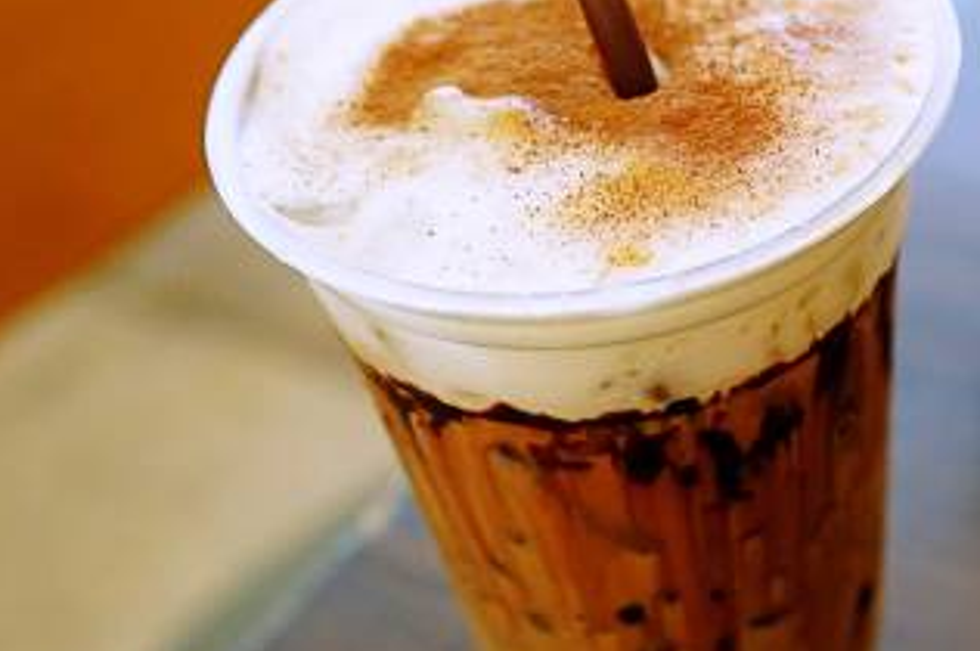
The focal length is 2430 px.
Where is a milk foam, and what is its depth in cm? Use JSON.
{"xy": [488, 230], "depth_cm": 32.0}
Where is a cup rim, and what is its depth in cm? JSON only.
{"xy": [609, 296], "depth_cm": 30.5}
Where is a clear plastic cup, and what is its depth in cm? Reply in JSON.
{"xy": [646, 466], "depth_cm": 32.9}
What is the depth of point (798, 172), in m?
0.326
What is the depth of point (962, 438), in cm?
45.3
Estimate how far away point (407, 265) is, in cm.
31.5
